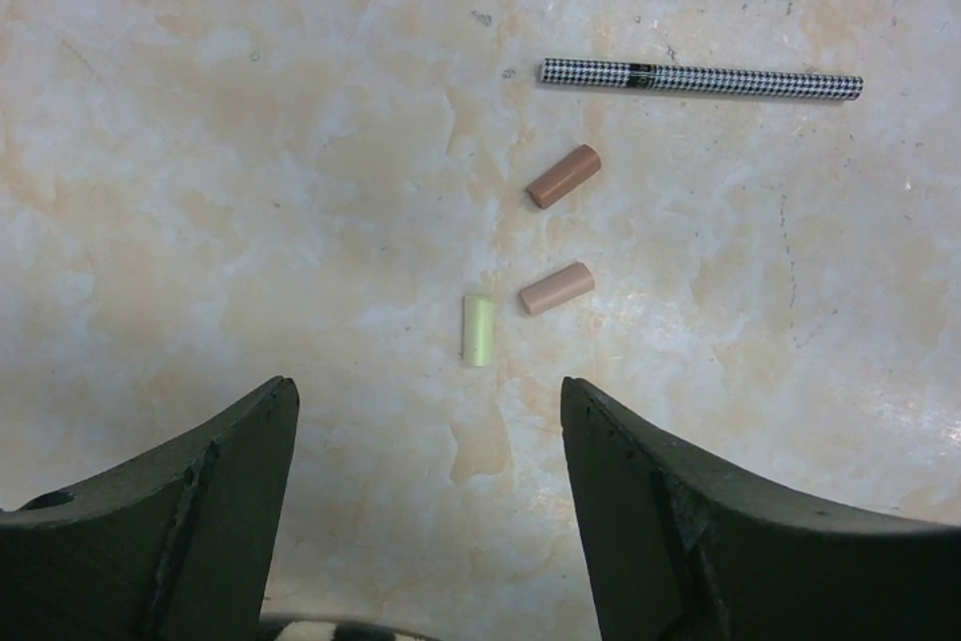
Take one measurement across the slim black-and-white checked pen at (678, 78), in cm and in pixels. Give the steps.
Physical size ≈ 12.9 cm
Edge pixels: (541, 70), (861, 89)
Apparent size = √((861 − 541)² + (89 − 70)²) = 321 px
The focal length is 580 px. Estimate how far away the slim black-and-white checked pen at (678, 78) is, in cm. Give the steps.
Depth = focal length × physical size / apparent size = 580 × 12.9 / 321 = 23.3 cm
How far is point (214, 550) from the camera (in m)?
0.091
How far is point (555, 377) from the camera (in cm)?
26.4
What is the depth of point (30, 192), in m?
0.261
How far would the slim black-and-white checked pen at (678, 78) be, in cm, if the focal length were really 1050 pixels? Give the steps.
Depth = focal length × physical size / apparent size = 1050 × 12.9 / 321 = 42.2 cm
